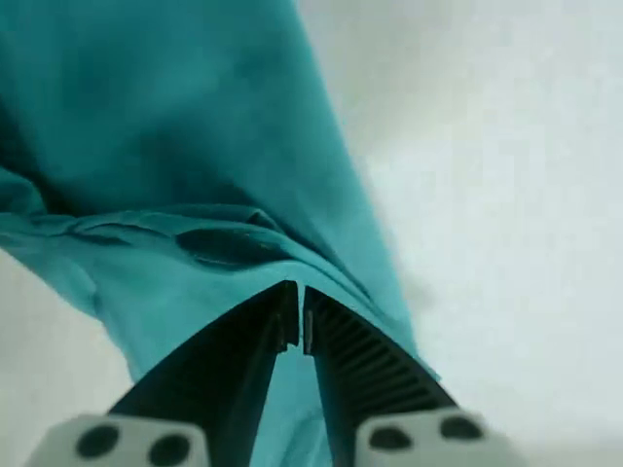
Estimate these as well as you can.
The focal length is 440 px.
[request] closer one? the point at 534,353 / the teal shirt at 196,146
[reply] the teal shirt at 196,146
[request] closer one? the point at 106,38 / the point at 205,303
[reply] the point at 106,38
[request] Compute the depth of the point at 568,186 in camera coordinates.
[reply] 158 millimeters
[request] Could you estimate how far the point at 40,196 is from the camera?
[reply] 147 millimeters
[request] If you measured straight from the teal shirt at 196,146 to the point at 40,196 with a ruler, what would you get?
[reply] 55 millimeters
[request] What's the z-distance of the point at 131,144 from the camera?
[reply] 143 millimeters
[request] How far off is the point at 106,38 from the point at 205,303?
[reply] 92 millimeters
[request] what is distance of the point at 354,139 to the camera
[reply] 147 millimeters
